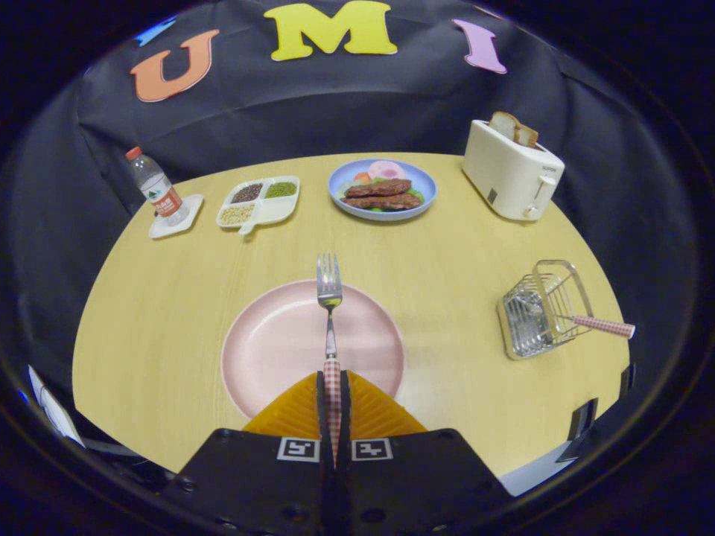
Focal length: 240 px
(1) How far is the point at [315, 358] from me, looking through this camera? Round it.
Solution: 25 cm
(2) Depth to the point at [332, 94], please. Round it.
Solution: 50 cm
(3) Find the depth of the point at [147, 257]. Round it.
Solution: 36 cm
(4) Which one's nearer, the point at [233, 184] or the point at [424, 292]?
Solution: the point at [424, 292]
